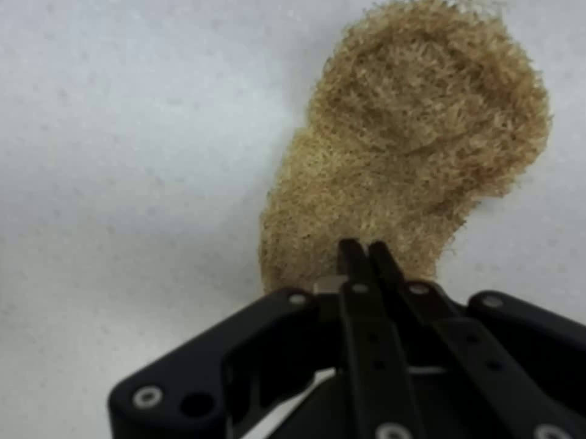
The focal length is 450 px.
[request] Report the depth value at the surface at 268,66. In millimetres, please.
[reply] Approximately 167 mm.
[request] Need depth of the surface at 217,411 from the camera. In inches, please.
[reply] About 3.4 in from the camera.
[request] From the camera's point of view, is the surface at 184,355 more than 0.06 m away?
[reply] yes
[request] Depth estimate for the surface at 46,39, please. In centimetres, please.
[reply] Looks like 17.5 cm.
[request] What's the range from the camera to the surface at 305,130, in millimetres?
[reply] Looks like 169 mm.
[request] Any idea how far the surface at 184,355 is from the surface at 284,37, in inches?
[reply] About 4.7 in apart.
